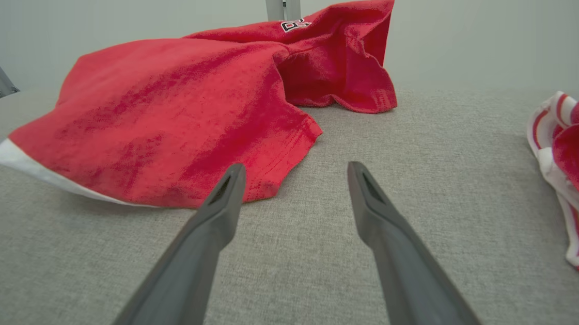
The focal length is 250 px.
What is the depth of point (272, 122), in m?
0.205
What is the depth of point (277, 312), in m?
0.126
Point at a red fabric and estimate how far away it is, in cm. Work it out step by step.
Pixel: (175, 108)
Edge pixels: (24, 151), (392, 84)
Size in pixels = √((392 - 24)² + (151 - 84)²) = 374 px
Real size ≈ 28.0 cm
Distance from the camera = focal length × real size / size in pixels = 250 × 28.0 / 374 = 18.7 cm
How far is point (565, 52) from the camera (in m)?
0.500
